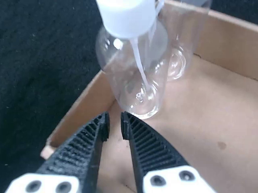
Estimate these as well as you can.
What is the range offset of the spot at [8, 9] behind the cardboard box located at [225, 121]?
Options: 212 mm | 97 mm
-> 97 mm
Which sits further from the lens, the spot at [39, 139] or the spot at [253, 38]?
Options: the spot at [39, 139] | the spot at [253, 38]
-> the spot at [39, 139]
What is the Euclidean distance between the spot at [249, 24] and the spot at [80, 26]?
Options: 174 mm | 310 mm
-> 174 mm
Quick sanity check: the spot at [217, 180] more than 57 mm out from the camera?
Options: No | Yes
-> Yes
